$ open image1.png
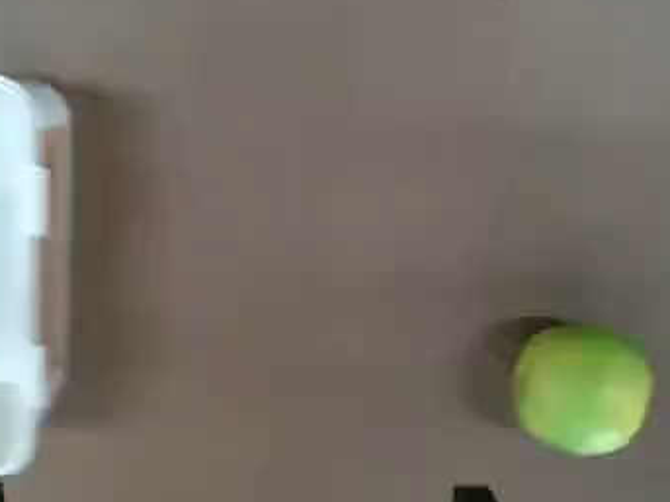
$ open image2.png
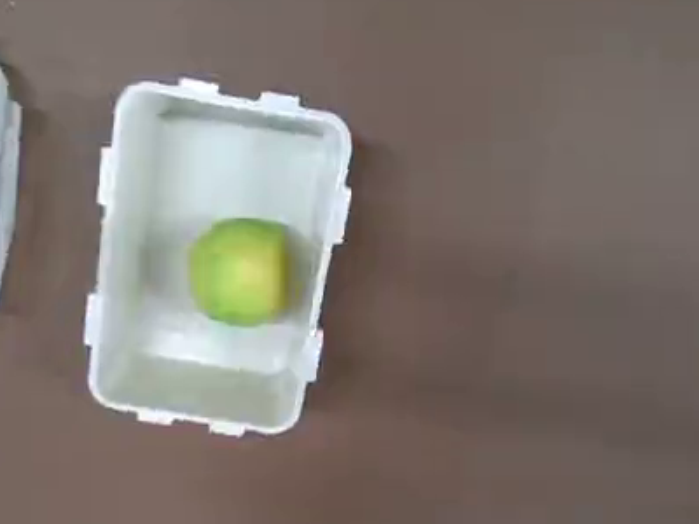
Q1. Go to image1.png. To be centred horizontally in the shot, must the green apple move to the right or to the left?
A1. Left

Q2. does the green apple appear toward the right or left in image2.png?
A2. Left

